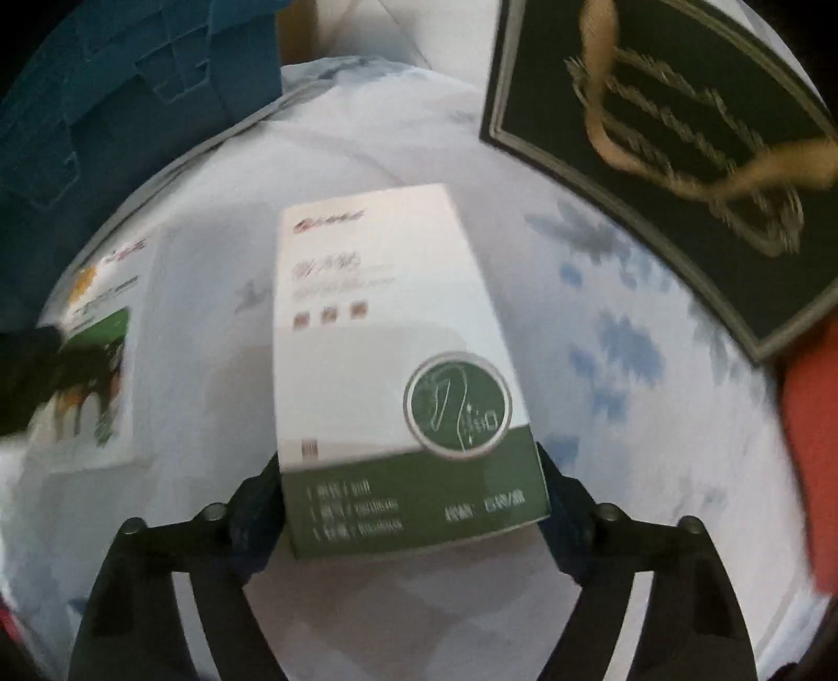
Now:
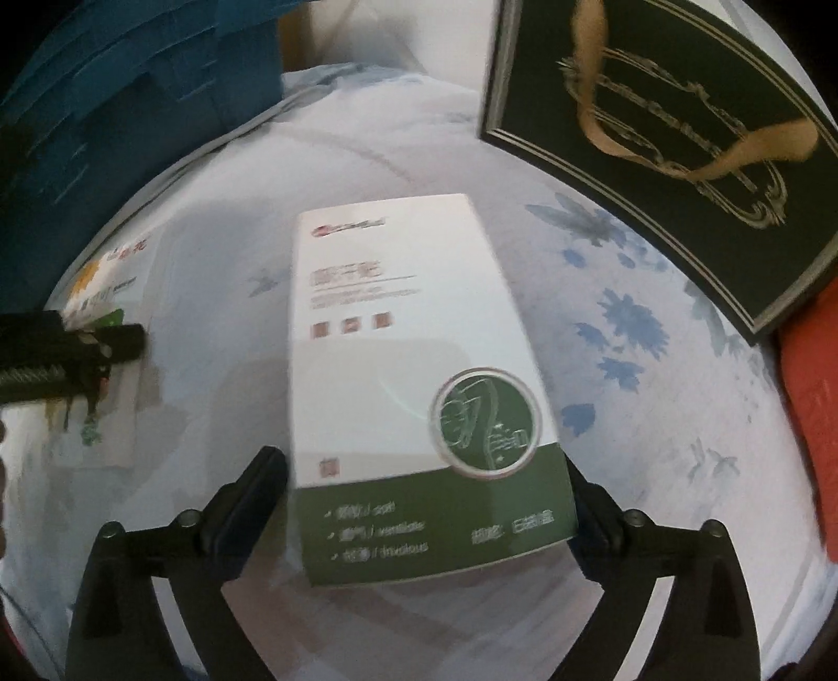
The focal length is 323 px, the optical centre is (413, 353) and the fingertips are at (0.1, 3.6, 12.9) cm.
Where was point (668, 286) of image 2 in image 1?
[671, 309]
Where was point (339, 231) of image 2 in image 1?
[321, 225]
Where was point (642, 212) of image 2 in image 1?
[649, 226]
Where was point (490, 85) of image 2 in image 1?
[492, 83]
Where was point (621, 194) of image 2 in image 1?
[627, 207]
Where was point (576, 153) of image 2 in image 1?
[582, 161]
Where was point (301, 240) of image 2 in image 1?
[284, 234]
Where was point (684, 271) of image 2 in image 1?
[689, 291]
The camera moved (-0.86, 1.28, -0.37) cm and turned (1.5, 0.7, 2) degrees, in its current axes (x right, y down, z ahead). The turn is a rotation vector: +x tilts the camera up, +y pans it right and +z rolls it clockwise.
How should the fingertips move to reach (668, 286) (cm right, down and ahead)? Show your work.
In image 1: (671, 309)
Lens distortion: too large to triangulate
Depth by eye ~ 16.4 cm
Right of the camera ~ 17.3 cm
Down from the camera ~ -4.5 cm
Offset = (right, down, depth) - fingertips = (17.3, -4.5, 16.4) - (0.1, 3.6, 12.9) = (17.2, -8.1, 3.5) cm
Between the fingers? no
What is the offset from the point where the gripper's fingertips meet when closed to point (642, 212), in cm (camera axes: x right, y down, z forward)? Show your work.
In image 1: (649, 226)
Lens distortion: too large to triangulate
Depth by eye ~ 15.7 cm
Right of the camera ~ 15.0 cm
Down from the camera ~ -9.2 cm
Offset = (right, down, depth) - fingertips = (15.0, -9.2, 15.7) - (0.1, 3.6, 12.9) = (14.9, -12.8, 2.8) cm
Between the fingers? no
